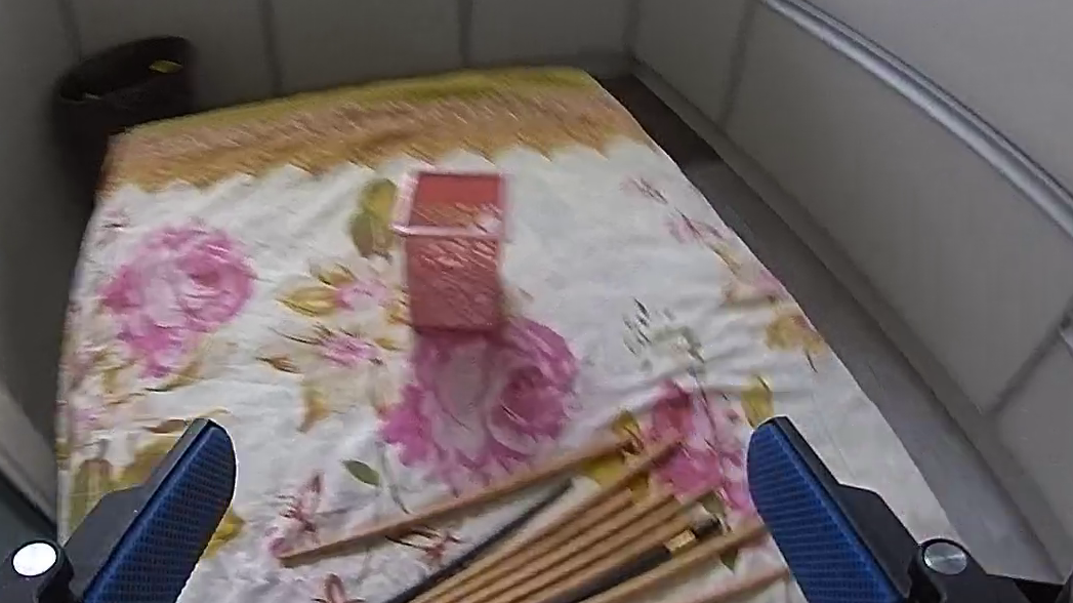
**Question:** Suppose the picture is shown in a mirror. Does the floral cloth at pixel (236, 290) then appear on the right?
(A) no (B) yes
**Answer:** B

**Question:** Which of the image's two halves, right or left, should you print if you want the part of the floral cloth at pixel (236, 290) in the print?
(A) right (B) left
**Answer:** B

